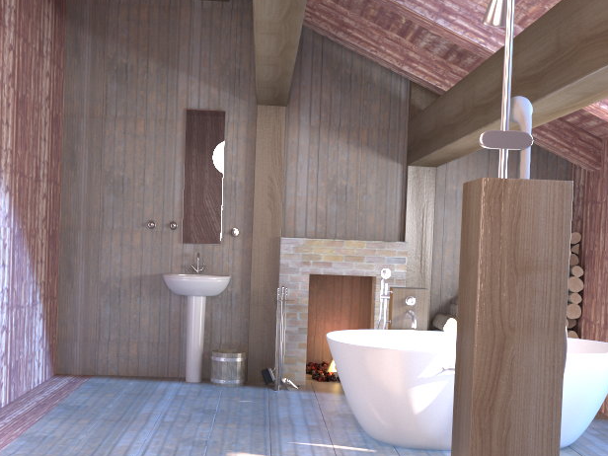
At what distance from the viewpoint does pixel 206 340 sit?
7852 mm

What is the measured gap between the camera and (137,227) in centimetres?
783

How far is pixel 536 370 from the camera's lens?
2.46 meters

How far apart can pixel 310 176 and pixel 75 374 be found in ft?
9.07

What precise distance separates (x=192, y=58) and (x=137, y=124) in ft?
2.52

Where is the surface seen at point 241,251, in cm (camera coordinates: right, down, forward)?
(-56, 21, 787)

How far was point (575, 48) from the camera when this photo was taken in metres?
3.69

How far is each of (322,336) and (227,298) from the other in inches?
62.1

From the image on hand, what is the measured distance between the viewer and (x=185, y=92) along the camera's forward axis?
7.87m

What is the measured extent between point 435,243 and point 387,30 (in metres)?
1.96

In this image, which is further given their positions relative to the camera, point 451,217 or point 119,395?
point 451,217

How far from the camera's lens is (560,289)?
2.46m

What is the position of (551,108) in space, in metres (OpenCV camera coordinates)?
(1.22, -0.59, 4.35)

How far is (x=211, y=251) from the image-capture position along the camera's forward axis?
25.8 feet

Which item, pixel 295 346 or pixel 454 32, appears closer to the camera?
pixel 454 32

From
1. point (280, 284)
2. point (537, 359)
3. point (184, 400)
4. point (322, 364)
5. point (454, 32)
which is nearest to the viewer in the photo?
point (537, 359)

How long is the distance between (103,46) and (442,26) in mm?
3427

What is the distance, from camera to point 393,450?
537 cm

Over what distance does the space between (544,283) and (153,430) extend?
12.4ft

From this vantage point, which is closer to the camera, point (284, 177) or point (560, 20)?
point (560, 20)

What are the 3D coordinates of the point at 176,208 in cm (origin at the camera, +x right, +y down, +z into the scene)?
(-115, -17, 785)

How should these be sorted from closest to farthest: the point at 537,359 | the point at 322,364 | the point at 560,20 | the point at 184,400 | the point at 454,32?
1. the point at 537,359
2. the point at 560,20
3. the point at 454,32
4. the point at 184,400
5. the point at 322,364

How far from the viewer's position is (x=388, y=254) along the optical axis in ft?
25.4
